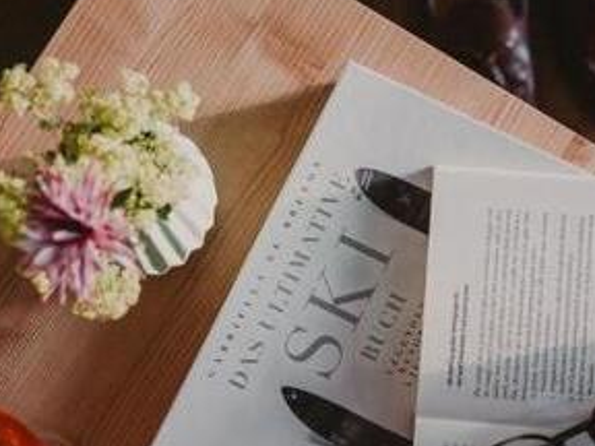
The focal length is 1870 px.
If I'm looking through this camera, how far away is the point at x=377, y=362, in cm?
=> around 104.5 cm
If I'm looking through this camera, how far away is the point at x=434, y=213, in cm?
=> around 104.3 cm
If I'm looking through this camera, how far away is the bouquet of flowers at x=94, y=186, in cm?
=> around 92.6 cm
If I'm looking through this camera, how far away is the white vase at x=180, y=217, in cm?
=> around 100.0 cm
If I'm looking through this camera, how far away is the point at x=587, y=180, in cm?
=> around 104.6 cm
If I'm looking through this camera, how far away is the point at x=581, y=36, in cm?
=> around 149.0 cm
